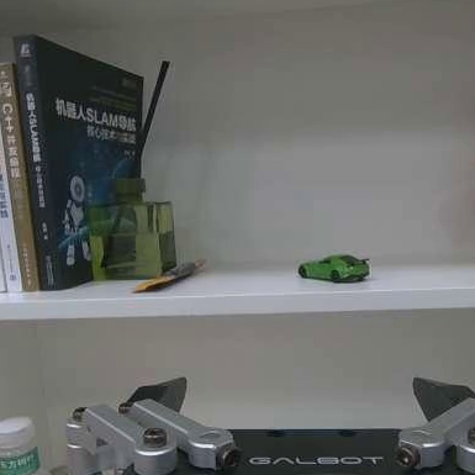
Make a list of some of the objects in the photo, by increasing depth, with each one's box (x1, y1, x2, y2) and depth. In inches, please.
green toy car: [297, 254, 370, 283]; 18.4 in
black book: [15, 36, 143, 290]; 21.5 in
green glass bottle: [88, 179, 176, 280]; 21.9 in

